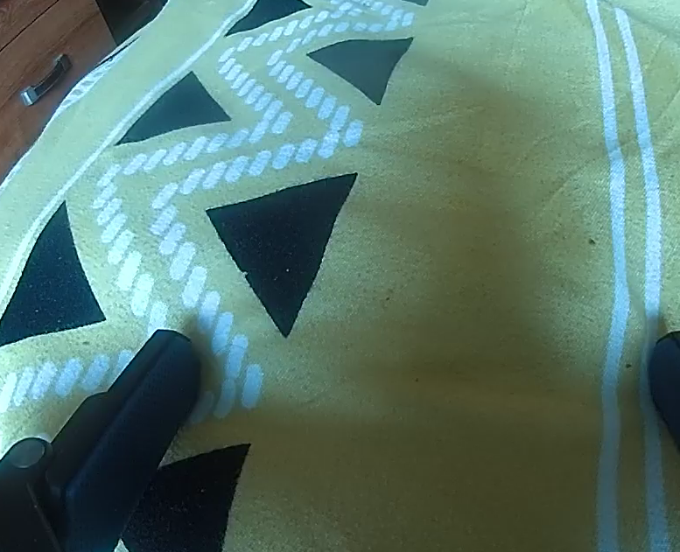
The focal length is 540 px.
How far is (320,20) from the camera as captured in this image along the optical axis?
0.515 ft

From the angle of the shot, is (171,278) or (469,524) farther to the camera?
(171,278)

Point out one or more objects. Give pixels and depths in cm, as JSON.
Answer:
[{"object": "bedspread", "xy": [500, 126], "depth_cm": 12.3}]

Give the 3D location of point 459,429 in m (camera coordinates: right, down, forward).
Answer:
(0.019, 0.027, 0.088)

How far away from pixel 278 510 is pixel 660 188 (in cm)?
10.5

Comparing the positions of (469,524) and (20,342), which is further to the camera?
(20,342)

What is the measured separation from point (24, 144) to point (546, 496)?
883 mm

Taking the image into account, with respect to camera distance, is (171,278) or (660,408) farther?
(171,278)

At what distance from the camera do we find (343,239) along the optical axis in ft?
0.359

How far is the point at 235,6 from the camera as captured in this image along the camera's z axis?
17.9 cm

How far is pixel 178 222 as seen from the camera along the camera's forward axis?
0.122m

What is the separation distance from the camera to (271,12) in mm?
168

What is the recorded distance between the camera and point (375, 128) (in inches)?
4.94

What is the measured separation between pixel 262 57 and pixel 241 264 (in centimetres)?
7.4

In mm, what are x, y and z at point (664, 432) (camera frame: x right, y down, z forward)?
(56, 30, 81)

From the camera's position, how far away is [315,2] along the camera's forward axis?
16.5 cm

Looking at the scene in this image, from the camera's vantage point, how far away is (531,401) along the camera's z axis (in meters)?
0.090
